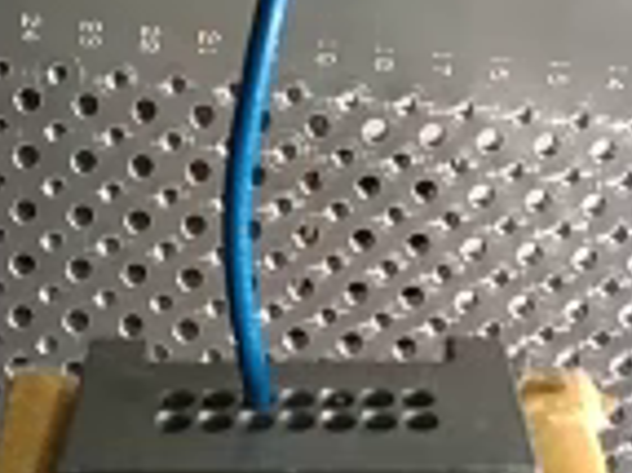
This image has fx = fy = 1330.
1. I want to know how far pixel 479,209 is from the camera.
roughly 46.9 cm
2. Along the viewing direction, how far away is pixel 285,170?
roughly 46.2 cm
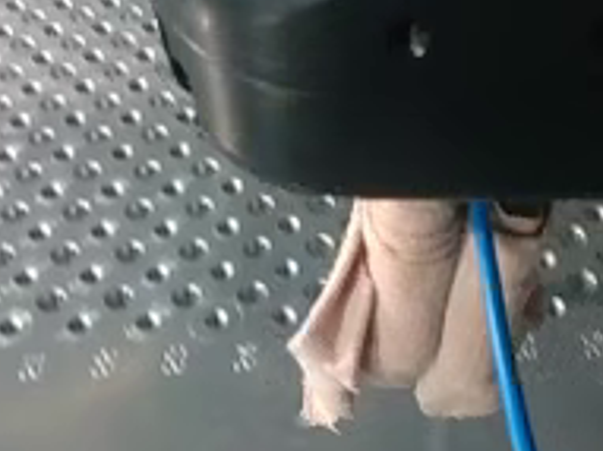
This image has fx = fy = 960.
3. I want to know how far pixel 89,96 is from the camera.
roughly 37.0 cm
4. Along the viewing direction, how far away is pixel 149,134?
roughly 35.3 cm
